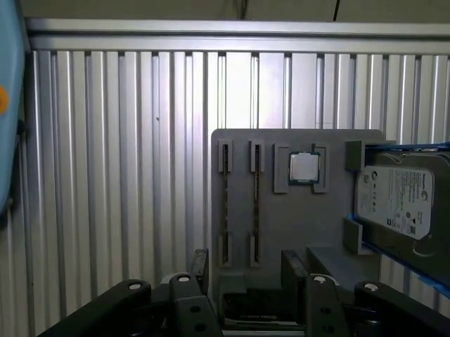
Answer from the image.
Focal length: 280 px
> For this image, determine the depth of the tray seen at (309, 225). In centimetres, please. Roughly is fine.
34 cm
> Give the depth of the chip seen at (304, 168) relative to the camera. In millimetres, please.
319 mm
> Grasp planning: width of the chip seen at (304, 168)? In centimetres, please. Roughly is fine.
3 cm
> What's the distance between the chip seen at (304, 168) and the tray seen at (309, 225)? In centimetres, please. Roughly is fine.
7 cm
